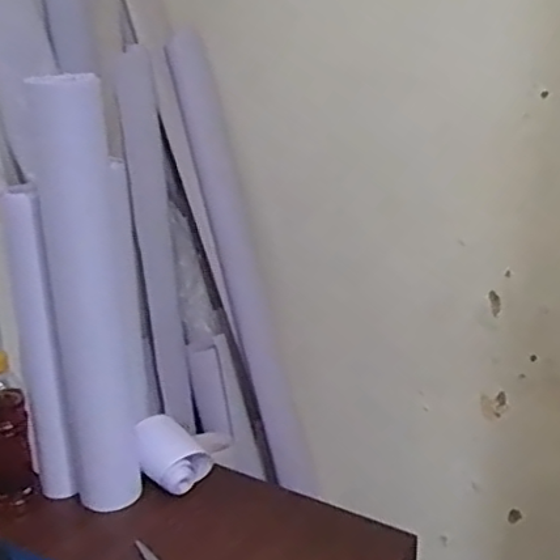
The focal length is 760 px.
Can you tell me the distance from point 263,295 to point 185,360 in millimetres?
158

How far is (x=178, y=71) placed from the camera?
3.735 feet

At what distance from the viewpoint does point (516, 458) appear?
107.4 cm

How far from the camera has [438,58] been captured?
1047mm

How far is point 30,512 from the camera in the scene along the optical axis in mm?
875

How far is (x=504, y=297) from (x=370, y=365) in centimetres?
24.7

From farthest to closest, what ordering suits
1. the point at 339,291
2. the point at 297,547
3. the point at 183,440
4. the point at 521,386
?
the point at 339,291, the point at 521,386, the point at 183,440, the point at 297,547

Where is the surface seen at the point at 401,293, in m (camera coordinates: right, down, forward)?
(0.178, 0.020, 1.113)

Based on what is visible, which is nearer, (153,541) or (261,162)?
(153,541)

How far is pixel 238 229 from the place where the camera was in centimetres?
119.0

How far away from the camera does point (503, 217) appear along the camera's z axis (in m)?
1.00

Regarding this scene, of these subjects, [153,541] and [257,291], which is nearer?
[153,541]

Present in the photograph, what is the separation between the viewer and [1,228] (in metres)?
0.84

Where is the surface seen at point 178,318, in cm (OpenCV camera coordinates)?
(-15.7, 6.0, 117.4)

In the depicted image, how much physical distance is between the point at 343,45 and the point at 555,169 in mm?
374

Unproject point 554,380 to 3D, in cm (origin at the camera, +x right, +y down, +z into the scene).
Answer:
(36.3, 13.2, 99.7)

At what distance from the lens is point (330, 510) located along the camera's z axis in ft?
2.88

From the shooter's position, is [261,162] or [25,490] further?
[261,162]

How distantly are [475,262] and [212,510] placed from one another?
482mm

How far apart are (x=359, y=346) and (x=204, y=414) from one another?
26.4cm

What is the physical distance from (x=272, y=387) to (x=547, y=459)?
426 mm

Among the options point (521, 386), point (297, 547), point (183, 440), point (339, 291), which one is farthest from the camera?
point (339, 291)

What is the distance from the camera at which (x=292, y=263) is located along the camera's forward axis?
45.65 inches
